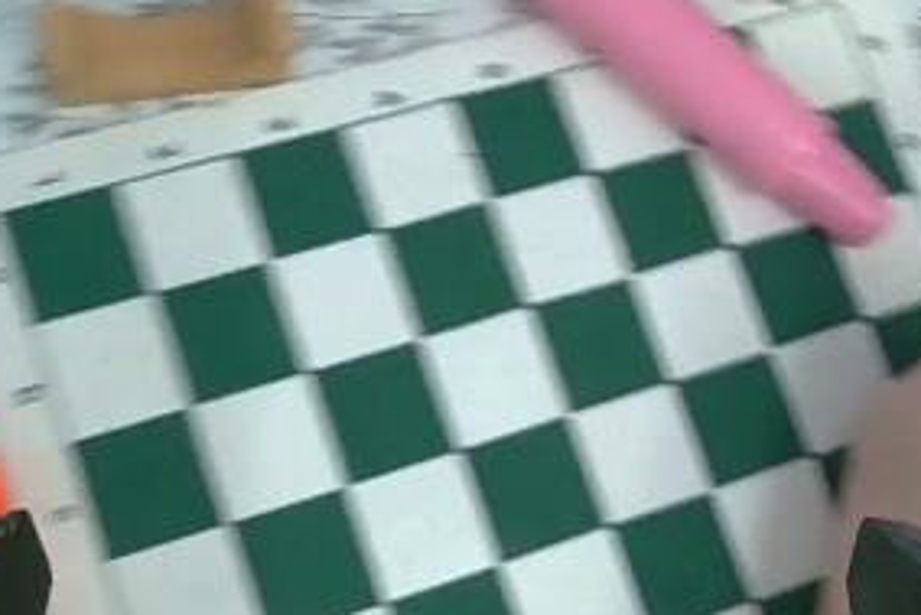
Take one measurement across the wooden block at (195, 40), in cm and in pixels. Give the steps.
Real span ≈ 7.5 cm
Edges: (42, 56), (291, 31)
Span in the image = √((291 - 42)² + (56 - 31)²) = 250 px
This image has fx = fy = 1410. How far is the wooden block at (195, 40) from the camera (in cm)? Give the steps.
Distance = focal length × real span / span in the image = 1410 × 7.5 / 250 = 42.3 cm
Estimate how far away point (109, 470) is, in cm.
41.3
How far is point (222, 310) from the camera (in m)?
0.43
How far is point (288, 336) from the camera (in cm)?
43.2
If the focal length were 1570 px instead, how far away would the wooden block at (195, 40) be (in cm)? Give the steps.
Distance = focal length × real span / span in the image = 1570 × 7.5 / 250 = 47.1 cm
